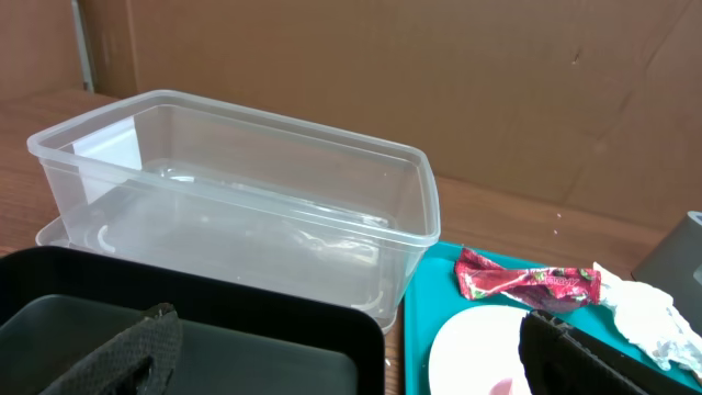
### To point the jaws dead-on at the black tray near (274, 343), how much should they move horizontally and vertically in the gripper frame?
Correction is 5.9 centimetres to the left and 14.7 centimetres down.

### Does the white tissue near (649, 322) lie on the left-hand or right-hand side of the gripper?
Hmm, right.

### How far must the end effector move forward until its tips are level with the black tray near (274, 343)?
Around 12.4 centimetres to go.

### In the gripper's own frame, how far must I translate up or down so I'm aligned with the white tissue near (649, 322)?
The up/down offset of the white tissue near (649, 322) from the tool axis, in gripper coordinates, is 18.7 centimetres down.

